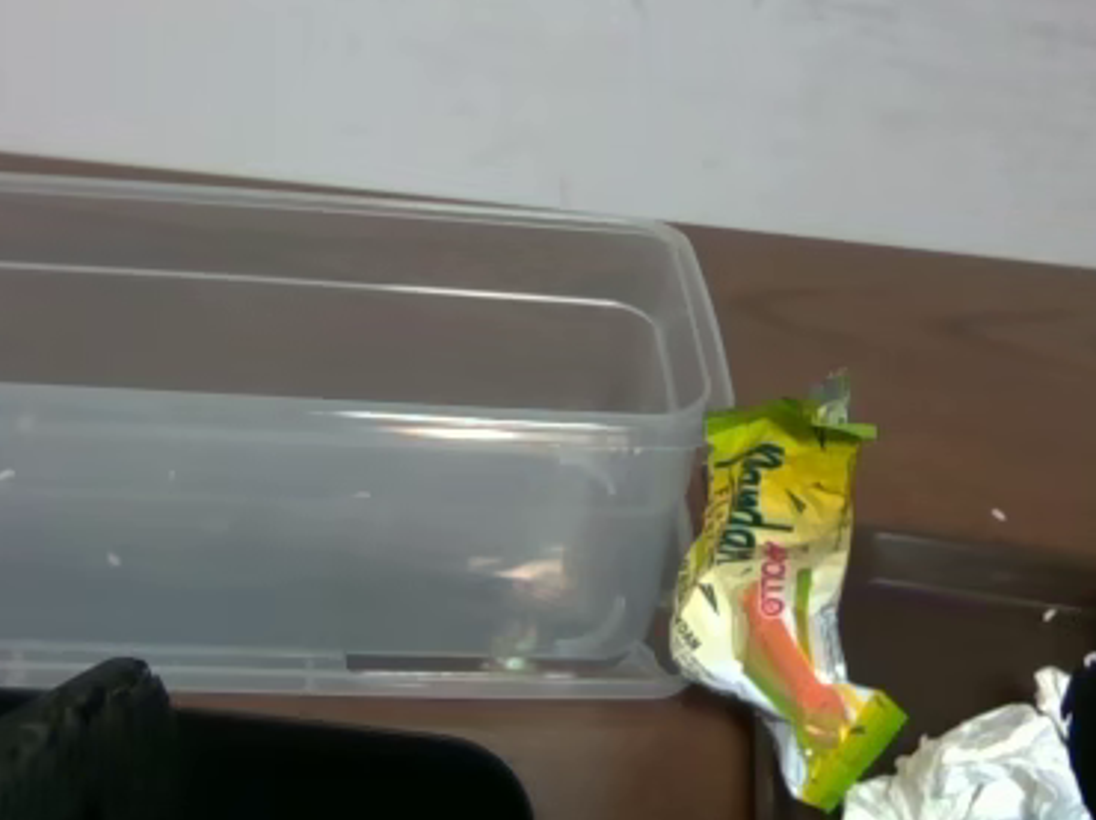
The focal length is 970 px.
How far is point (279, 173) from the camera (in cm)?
62.3
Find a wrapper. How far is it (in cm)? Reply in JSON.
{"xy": [777, 587], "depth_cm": 26.6}
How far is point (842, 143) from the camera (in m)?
0.58
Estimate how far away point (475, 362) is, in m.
0.38
